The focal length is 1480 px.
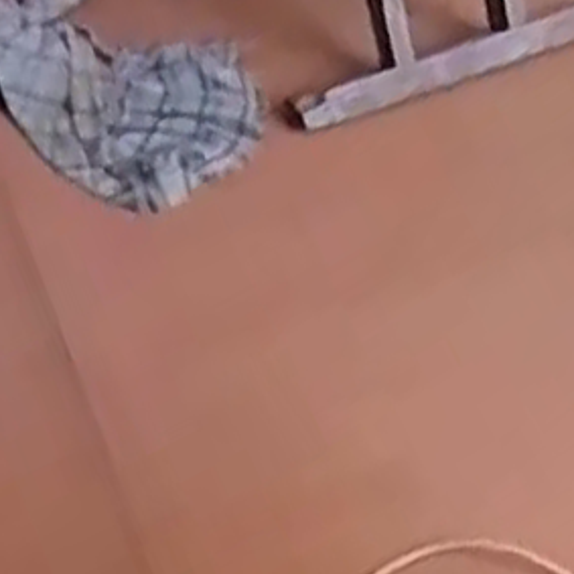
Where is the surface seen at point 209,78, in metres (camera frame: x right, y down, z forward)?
(-0.063, -0.172, 1.206)

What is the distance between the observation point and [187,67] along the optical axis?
1.211m

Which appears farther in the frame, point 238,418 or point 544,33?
point 544,33

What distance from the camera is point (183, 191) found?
3.745 feet

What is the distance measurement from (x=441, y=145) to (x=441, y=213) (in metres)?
0.076

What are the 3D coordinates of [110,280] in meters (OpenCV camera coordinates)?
(-0.128, -0.004, 1.064)

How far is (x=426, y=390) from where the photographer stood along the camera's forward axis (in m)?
1.029

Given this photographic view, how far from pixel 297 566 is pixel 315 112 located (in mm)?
408

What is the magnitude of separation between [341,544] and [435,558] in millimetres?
61

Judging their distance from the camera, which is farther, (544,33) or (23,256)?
(544,33)

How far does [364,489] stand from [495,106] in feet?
1.240

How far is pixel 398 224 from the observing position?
1.113 m

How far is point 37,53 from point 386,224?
1.031ft

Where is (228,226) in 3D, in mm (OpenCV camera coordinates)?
(-45, -46, 1119)

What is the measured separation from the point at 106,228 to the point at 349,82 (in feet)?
0.807

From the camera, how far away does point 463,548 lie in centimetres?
97.2

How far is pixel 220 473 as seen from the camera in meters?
0.958

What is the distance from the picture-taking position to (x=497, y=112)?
3.949 ft

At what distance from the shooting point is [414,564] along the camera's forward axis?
3.161 ft

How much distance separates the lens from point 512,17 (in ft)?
4.144
